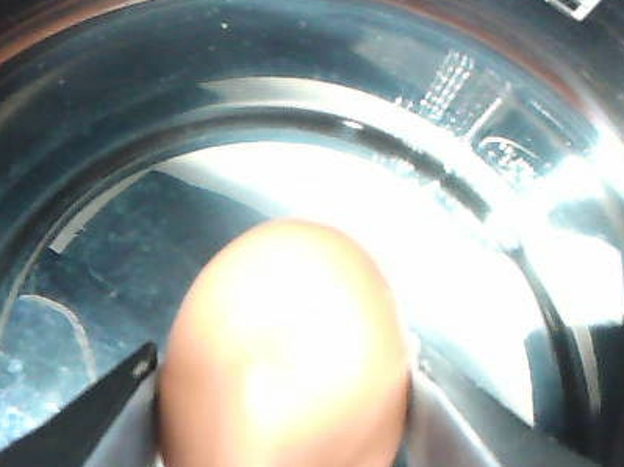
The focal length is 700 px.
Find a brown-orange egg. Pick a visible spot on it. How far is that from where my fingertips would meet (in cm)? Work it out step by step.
Where the fingertips would meet: pixel (282, 359), depth ≈ 13.4 cm
Brown-orange egg: pixel (283, 383), depth ≈ 11.0 cm
Ahead = object depth - fingertip depth = 11.0 - 13.4 = -2.4 cm
Right of the fingertips ≈ 0.0 cm
Down from the fingertips ≈ -0.1 cm
Straight-line distance = √(ahead² + right² + down²) = √((-2.4)² + 0.0² + (-0.1)²) = 2.4 cm
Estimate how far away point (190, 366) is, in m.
0.116
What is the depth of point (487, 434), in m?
0.099
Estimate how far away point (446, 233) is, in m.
0.171
